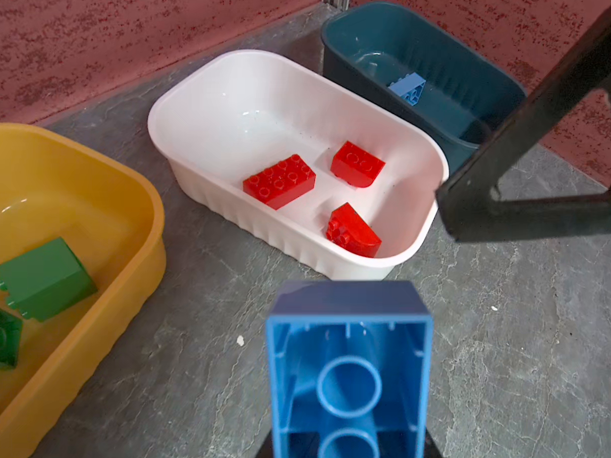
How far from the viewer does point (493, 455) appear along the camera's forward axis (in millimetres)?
236

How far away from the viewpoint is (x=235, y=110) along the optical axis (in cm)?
38.2

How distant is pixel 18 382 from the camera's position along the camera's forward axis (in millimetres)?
240

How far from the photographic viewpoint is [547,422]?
0.252 m

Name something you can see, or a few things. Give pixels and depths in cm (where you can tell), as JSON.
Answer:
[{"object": "oblong blue plastic lego brick", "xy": [348, 394]}, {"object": "dark teal plastic tub", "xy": [469, 80], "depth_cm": 43.6}, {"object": "table", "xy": [520, 367], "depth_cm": 27.5}]

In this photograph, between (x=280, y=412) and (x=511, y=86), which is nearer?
(x=280, y=412)

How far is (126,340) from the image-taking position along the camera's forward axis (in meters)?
0.264

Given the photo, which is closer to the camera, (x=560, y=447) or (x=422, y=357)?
(x=422, y=357)

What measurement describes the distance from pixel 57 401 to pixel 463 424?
0.274 m

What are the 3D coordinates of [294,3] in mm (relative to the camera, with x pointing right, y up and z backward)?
(-13, 340, -580)

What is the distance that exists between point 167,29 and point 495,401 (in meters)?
0.508

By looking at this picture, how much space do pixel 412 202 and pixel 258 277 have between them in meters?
0.170

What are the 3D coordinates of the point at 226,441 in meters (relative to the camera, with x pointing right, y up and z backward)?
(-0.052, -0.136, -0.233)

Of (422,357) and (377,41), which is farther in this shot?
(377,41)

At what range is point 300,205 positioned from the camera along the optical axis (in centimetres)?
34.2

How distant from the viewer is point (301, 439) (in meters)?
0.081

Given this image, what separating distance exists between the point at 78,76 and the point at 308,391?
439mm

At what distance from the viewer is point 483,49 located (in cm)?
50.7
